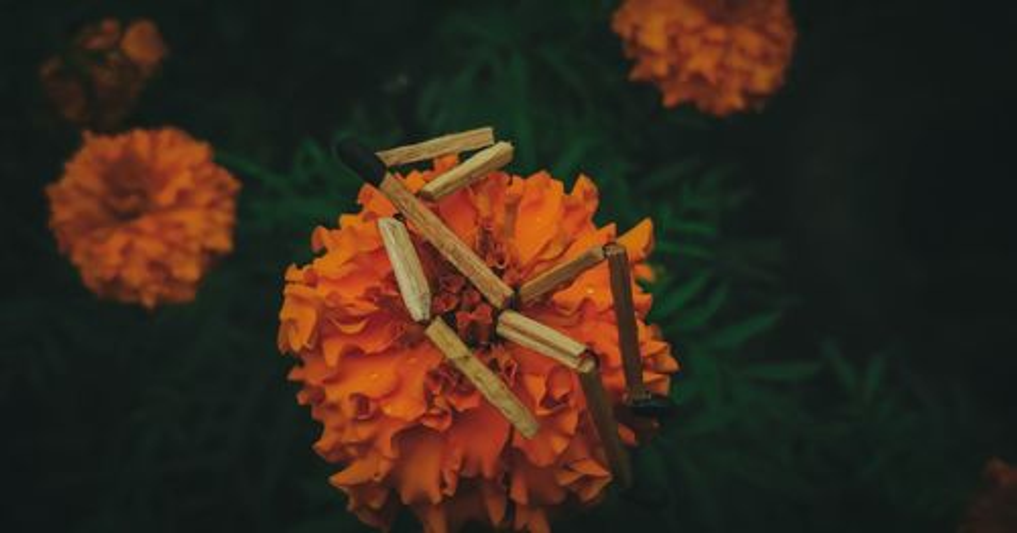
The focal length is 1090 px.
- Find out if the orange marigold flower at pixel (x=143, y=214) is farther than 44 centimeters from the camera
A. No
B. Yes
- A. No
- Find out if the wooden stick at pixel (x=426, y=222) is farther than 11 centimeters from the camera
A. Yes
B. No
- A. Yes
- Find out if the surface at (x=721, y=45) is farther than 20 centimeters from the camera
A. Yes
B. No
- A. Yes
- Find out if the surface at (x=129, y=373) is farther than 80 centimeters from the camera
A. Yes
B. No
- B. No
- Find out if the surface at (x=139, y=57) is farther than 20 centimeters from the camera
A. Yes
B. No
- A. Yes
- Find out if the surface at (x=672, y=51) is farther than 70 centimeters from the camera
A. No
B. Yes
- A. No
